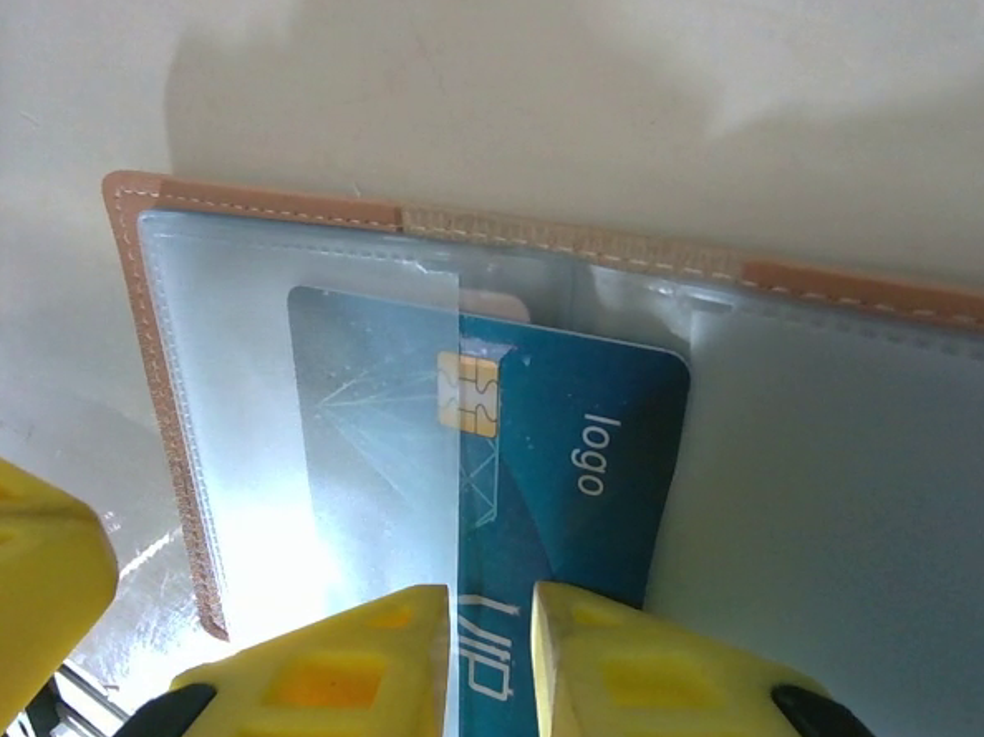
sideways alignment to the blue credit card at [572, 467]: 1.0 cm right
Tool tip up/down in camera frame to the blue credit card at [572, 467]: Up
